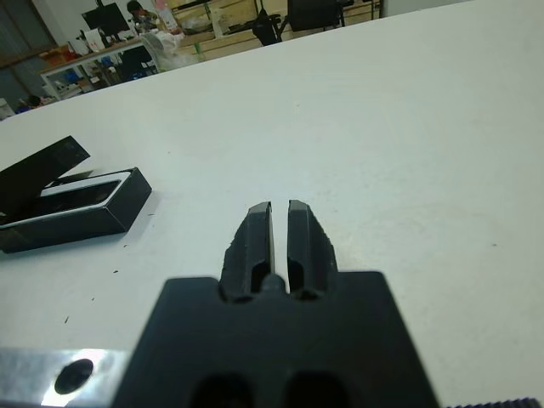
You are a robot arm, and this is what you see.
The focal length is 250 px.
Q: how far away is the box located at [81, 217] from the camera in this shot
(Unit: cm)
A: 15.9 centimetres.
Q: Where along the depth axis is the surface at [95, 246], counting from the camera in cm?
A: 16.7 centimetres.
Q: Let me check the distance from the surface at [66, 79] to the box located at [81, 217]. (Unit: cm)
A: 589.0 centimetres.
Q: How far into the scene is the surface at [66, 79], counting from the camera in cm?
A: 422.1 centimetres.
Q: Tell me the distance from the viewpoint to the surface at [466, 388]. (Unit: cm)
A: 7.6 centimetres.
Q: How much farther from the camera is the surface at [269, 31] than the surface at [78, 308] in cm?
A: 203.4 centimetres.
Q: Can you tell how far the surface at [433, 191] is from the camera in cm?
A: 13.9 centimetres.
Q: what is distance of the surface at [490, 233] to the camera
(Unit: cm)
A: 11.2 centimetres.
